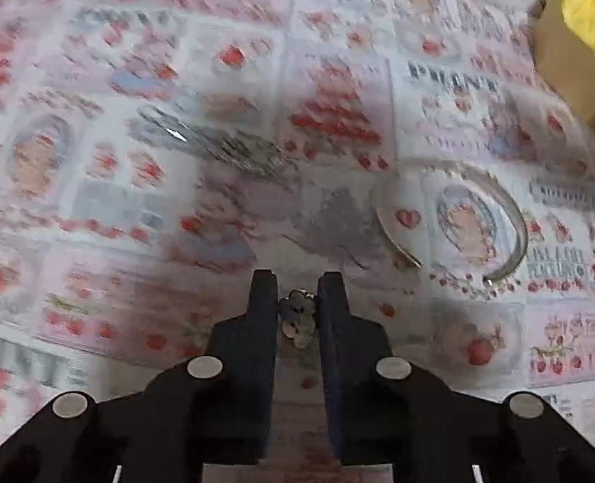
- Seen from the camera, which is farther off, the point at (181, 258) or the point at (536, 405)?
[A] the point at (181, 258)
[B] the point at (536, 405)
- [A] the point at (181, 258)
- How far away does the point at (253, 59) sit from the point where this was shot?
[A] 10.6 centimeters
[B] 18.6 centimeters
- [B] 18.6 centimeters
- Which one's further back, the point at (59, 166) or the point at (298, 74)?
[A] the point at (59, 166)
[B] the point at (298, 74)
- [B] the point at (298, 74)
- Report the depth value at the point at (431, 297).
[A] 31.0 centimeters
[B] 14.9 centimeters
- [B] 14.9 centimeters
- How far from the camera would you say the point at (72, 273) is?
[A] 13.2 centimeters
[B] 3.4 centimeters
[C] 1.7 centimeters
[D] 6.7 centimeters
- [A] 13.2 centimeters
